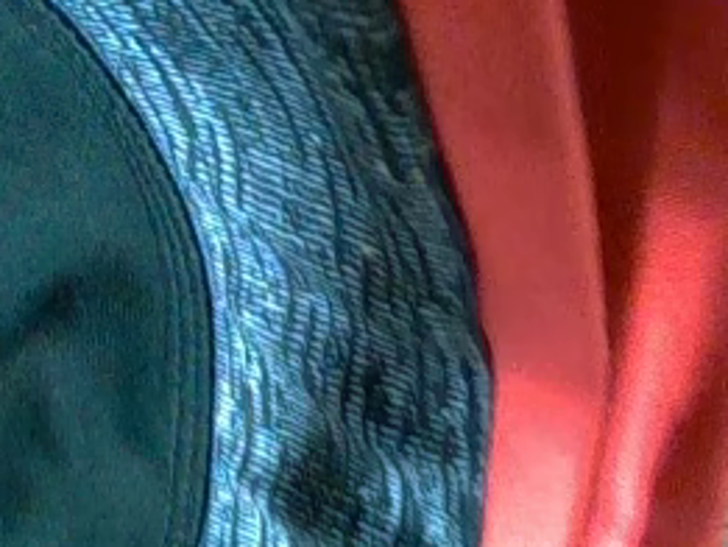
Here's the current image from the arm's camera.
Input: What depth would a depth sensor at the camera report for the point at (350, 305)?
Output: 129 mm.
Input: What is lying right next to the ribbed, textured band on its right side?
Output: Smooth red fabric
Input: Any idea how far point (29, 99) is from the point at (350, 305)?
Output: 55 mm.
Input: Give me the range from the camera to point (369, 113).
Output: 117 mm.
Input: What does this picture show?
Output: It is a close-up of a curved, stitched fabric item in teal and textured blue, beside folds of smooth red cloth.
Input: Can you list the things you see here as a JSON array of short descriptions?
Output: ["dark teal fabric with stitched edge", "blue ribbed fabric band", "red smooth fabric with folds"]
